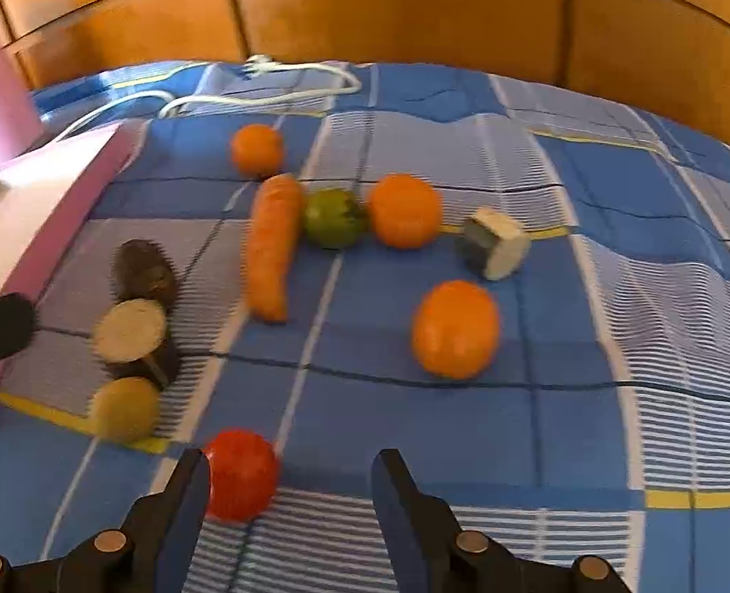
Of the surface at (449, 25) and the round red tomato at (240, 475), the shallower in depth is the round red tomato at (240, 475).
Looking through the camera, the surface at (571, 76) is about 44.1 centimetres away.
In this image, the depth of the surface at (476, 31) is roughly 42.4 centimetres.
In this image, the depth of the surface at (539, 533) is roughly 11.7 centimetres.
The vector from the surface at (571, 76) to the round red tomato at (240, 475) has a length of 55.2 centimetres.
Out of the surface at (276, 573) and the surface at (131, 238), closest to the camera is the surface at (276, 573).
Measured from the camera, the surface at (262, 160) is 27.6 centimetres away.
